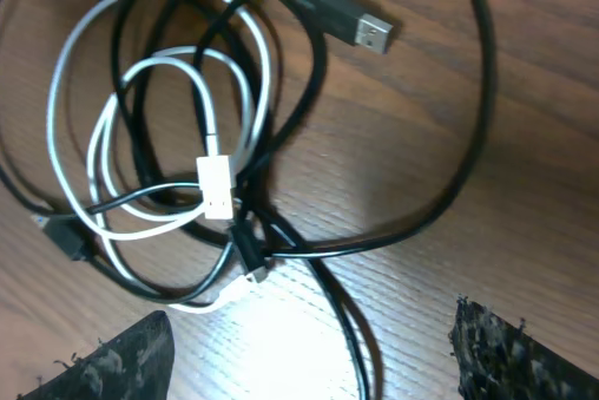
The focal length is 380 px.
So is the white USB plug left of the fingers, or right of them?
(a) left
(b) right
a
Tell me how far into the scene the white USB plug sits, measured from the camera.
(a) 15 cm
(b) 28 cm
a
